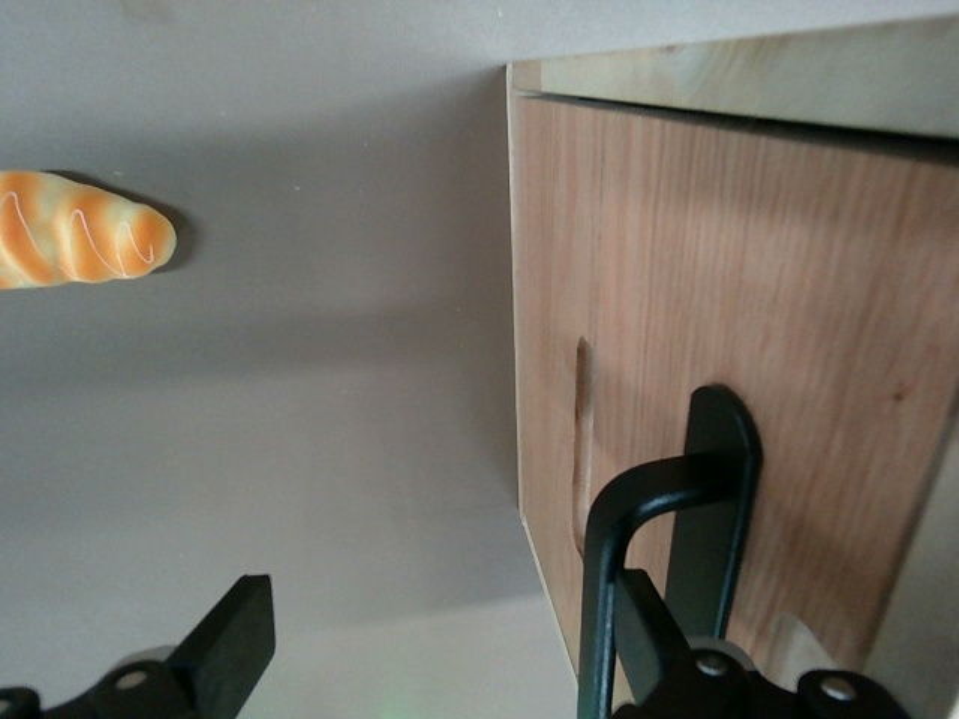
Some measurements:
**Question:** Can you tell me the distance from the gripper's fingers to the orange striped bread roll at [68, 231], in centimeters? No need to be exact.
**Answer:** 28 cm.

